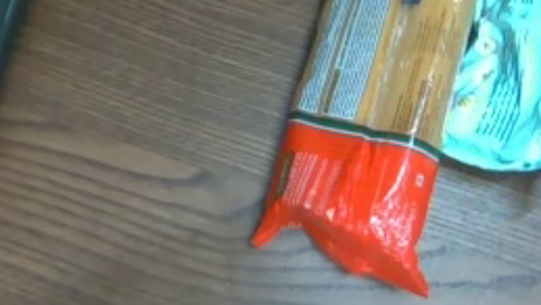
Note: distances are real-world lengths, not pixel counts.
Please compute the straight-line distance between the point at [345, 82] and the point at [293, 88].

4.4 centimeters

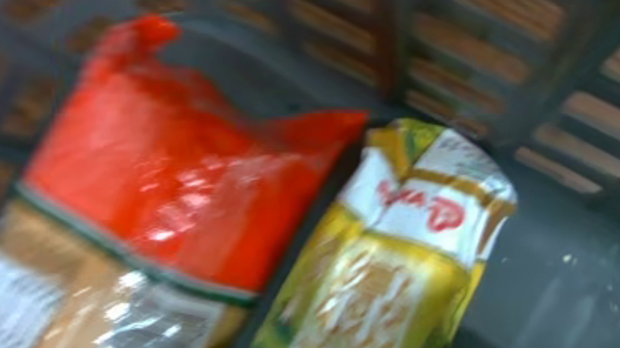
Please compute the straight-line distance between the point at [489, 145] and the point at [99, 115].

11.3 centimeters

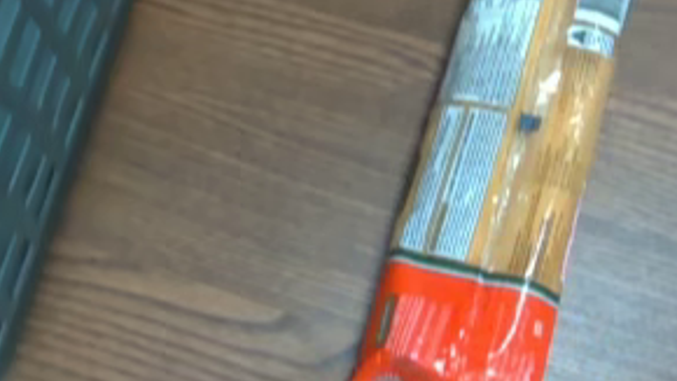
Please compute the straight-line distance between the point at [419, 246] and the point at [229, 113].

12.7 centimeters

